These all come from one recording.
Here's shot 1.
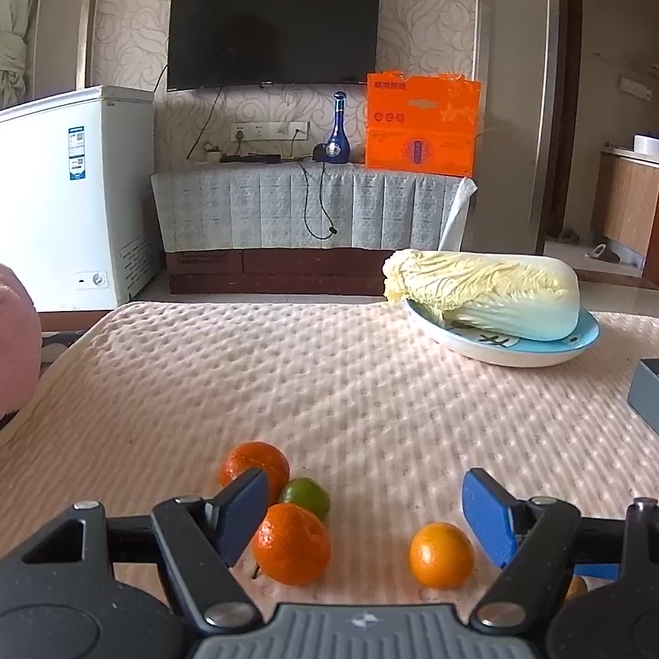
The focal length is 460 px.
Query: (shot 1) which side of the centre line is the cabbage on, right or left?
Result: right
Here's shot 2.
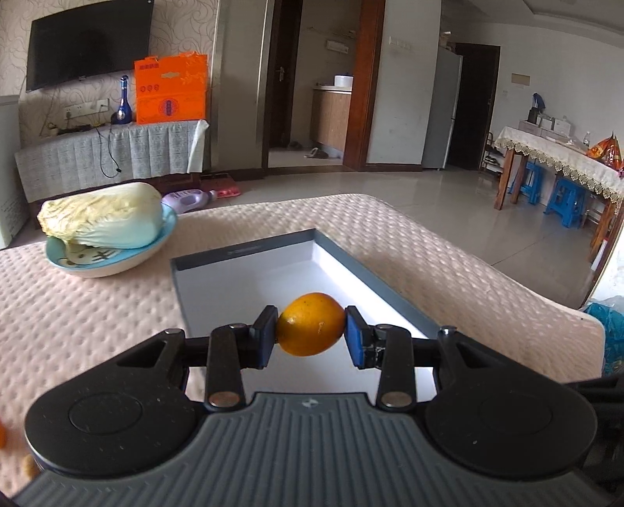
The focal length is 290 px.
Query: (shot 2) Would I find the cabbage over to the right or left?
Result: left
